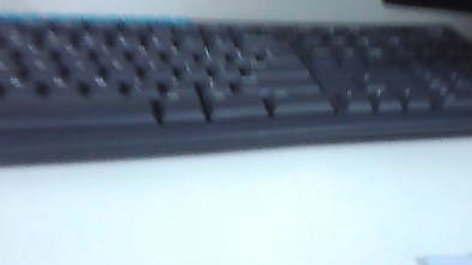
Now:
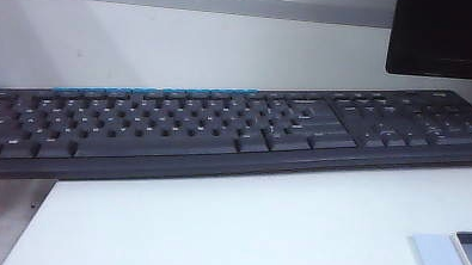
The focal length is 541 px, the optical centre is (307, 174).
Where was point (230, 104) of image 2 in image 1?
[148, 40]
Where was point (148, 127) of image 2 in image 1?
[16, 78]
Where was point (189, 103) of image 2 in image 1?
[85, 37]
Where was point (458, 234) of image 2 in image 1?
out of view
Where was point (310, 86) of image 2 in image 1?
[263, 13]
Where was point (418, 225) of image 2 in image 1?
[429, 236]
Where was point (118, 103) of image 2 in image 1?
out of view
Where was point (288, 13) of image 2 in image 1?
out of view
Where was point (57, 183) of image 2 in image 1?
out of view
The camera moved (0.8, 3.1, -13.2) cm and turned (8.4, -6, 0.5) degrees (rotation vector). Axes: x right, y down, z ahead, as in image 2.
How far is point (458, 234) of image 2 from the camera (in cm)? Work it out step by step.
Same point in image 1: out of view, so can't triangulate
Depth by eye ≈ 35.8 cm
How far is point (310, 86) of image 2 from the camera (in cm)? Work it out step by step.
Same point in image 1: (263, 13)
Lens distortion: small
With the camera's turn undone = (263, 13) rotated by (-8.4, 6, -0.5) degrees = (319, 97)
Shift in y = 97 - 86 = 11 px
Pixels from centre = 97 - 174 = -77 px
Depth = (focal length * move down - pixels from centre * move ahead) / shift = (541 * 3.1 - (-77) * (-13.2)) / 11 = (1677.1 - 1016.4) / 11 = 660.7 / 11 = 60.1 cm
